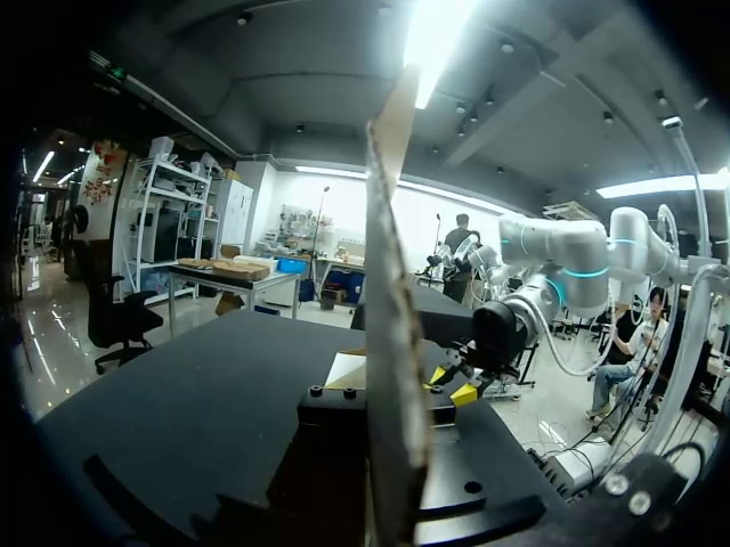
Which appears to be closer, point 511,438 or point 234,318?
point 511,438

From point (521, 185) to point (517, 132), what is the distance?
1943 millimetres

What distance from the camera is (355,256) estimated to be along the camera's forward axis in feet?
14.99

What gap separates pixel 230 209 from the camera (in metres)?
3.15

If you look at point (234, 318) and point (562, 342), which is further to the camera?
point (562, 342)

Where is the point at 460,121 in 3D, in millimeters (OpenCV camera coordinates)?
(1294, -2459, 2902)

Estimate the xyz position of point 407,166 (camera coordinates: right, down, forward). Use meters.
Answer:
(0.608, -2.174, 4.139)

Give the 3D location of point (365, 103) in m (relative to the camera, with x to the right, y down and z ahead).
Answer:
(-0.149, -2.670, 2.849)

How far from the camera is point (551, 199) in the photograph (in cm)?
412.6

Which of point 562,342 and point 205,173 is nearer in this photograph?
point 205,173

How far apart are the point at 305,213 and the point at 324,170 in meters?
0.98

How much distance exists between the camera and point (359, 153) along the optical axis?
4.02 metres

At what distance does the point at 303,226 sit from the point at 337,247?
82.1 centimetres

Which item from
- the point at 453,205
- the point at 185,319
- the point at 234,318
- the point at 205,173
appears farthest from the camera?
the point at 453,205

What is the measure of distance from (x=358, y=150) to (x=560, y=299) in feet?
14.64

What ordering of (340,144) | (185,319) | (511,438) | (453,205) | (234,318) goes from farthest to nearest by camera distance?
(453,205) > (340,144) > (185,319) > (234,318) > (511,438)

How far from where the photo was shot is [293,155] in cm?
392.4

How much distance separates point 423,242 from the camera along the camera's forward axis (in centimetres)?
482.2

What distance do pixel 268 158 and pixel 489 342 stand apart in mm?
4772

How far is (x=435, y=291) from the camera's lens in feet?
6.83

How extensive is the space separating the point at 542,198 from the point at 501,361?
5.82 metres

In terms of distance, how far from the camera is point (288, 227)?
4.60 meters

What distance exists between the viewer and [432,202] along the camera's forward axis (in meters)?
4.84
